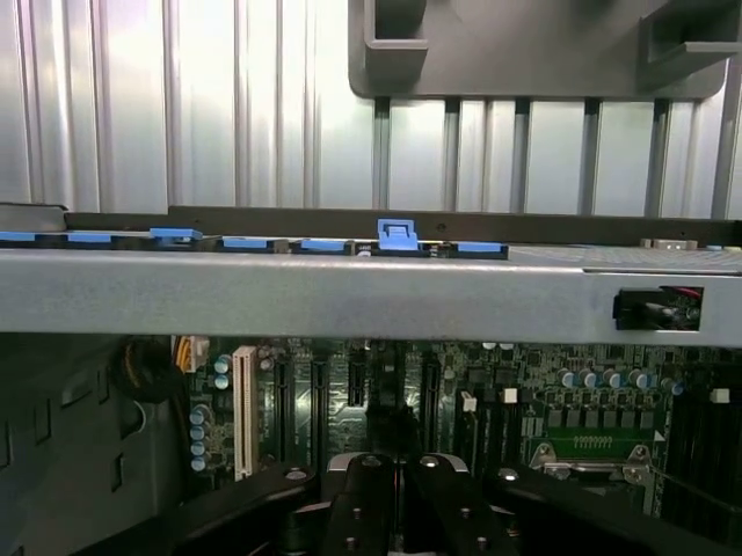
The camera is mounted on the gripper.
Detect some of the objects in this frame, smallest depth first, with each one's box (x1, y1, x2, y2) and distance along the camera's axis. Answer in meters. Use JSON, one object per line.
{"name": "gray plastic tray", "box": [349, 0, 741, 100], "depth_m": 0.212}
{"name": "green motherboard", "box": [189, 338, 720, 488], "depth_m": 0.253}

